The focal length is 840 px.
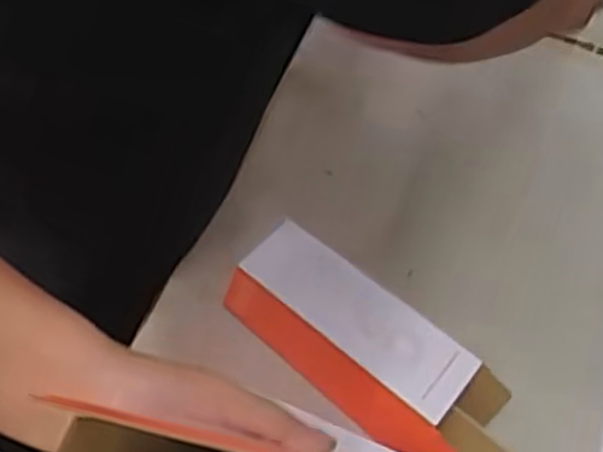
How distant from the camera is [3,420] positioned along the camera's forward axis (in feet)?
1.14

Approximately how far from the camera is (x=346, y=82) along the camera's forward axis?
30.42 inches

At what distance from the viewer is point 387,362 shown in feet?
1.94

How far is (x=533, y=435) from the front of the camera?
65.8 cm

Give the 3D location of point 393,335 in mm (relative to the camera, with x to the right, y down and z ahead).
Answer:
(64, 78, 603)

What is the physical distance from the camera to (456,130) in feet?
2.60

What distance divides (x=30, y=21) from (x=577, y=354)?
50.1 cm

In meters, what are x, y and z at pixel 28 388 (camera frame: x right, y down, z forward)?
(-0.116, 0.069, 0.346)

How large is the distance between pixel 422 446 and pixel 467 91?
0.38 m

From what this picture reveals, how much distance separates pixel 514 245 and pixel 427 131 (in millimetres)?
128

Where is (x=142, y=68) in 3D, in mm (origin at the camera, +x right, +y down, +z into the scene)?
(-84, -83, 437)

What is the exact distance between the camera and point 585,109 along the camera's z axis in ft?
2.75

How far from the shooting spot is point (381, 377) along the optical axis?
1.910ft

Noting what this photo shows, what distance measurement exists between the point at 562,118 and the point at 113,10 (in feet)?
1.77

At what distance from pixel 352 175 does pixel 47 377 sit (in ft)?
1.46

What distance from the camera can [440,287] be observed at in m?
0.72

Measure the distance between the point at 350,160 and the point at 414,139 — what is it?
65 millimetres

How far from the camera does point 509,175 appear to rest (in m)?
0.78
